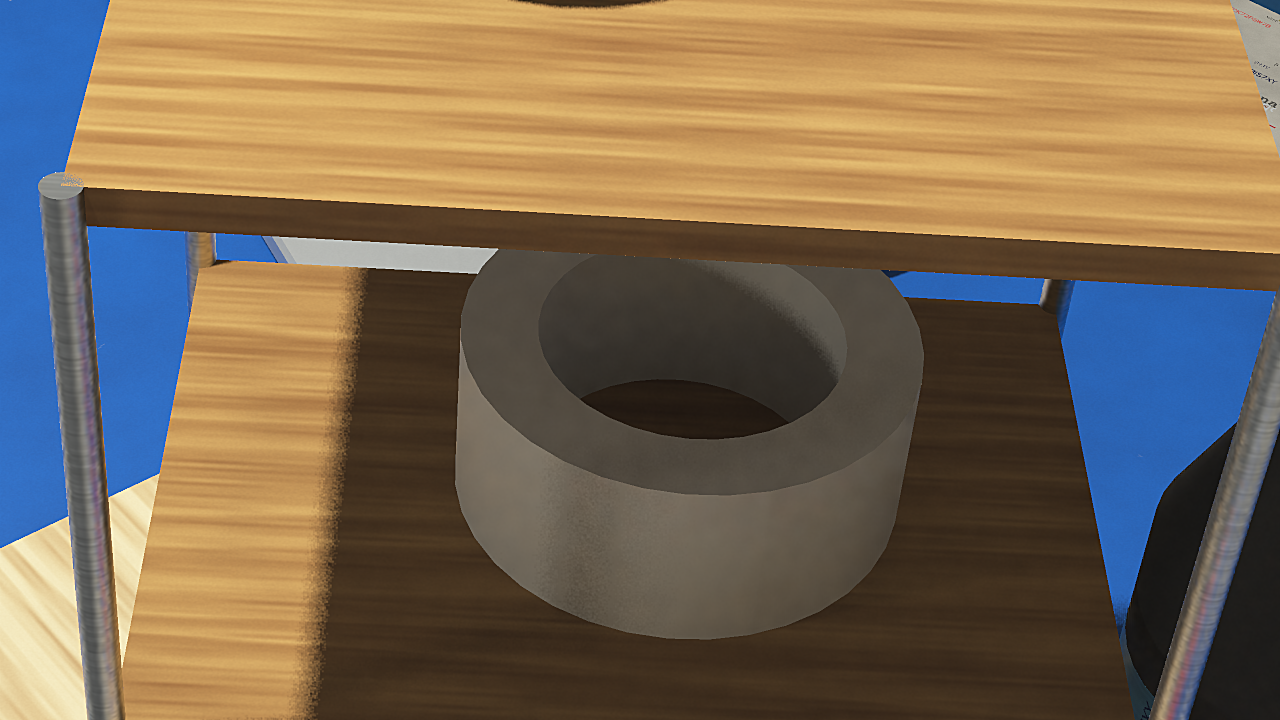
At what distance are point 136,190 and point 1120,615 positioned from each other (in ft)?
1.583

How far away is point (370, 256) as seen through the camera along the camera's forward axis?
98.5 centimetres

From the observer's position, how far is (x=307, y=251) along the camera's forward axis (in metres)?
0.984

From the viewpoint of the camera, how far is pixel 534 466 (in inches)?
24.36

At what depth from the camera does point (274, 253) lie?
0.995 metres

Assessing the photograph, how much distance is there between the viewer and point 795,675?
63.1 centimetres

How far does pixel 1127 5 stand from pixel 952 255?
96 mm

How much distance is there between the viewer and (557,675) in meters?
0.625

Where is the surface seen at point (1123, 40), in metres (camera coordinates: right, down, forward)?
(0.103, -0.068, 0.562)

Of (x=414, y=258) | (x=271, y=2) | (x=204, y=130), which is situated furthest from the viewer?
(x=414, y=258)

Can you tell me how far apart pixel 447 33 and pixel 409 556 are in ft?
0.517

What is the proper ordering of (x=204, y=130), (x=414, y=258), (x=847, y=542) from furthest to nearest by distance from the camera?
(x=414, y=258), (x=847, y=542), (x=204, y=130)

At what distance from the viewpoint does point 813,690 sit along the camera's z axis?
24.70 inches

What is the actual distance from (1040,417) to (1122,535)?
0.737ft

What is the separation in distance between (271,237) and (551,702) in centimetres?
41.3

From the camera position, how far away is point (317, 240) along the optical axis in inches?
38.95

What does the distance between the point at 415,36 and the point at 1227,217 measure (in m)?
0.168

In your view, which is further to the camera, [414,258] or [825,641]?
[414,258]

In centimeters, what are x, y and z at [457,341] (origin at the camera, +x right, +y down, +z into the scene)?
(-4.9, -0.5, 71.4)

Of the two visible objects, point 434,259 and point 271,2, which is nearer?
point 271,2

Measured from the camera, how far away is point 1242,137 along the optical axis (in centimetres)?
53.8

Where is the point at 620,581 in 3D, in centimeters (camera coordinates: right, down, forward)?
(-0.5, 5.2, 62.7)
